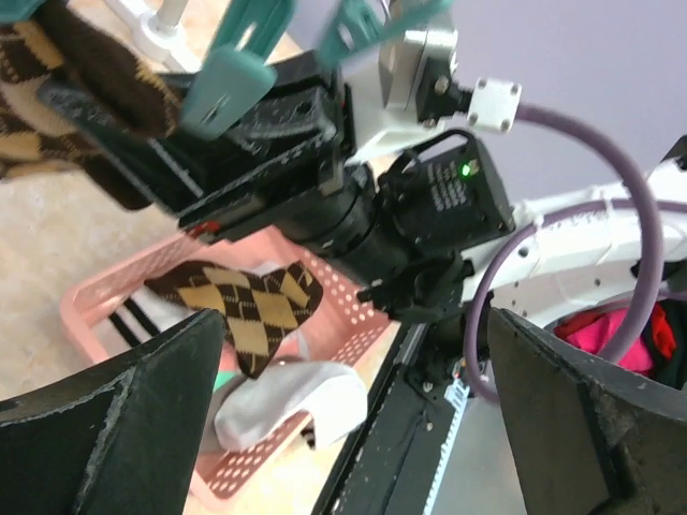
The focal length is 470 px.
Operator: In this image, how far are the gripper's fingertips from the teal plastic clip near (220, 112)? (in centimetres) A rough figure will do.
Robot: 10 centimetres
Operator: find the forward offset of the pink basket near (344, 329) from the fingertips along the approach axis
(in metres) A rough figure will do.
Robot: 0.23 metres
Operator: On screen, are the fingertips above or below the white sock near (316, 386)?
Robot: Above
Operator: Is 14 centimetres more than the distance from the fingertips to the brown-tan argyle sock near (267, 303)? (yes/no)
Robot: No
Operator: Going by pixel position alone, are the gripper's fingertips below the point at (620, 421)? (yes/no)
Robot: No
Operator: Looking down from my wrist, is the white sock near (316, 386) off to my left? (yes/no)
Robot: Yes
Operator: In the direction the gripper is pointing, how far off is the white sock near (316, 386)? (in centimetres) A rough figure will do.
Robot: 11 centimetres
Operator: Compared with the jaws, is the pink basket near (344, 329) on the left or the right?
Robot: Left
